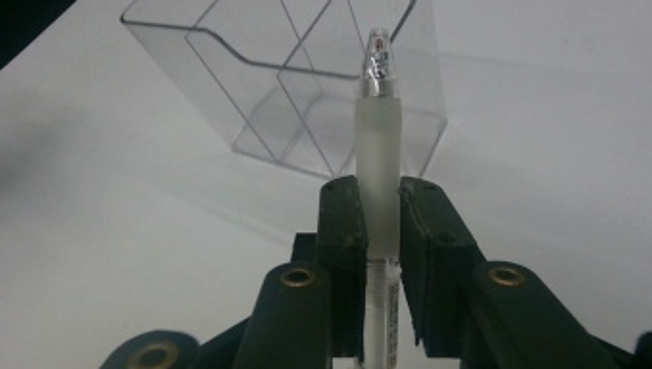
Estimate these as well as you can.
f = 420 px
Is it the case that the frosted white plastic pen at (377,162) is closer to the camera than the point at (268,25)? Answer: Yep
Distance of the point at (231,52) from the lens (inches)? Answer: I'd estimate 6.6 in.
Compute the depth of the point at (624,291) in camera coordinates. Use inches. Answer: Depth: 6.4 in.
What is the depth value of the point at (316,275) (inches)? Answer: 2.8 in.
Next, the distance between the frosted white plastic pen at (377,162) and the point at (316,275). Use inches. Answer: About 1.5 in.
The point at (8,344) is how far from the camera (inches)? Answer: Looks like 10.1 in.
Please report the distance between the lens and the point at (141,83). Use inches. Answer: The depth is 14.3 in.
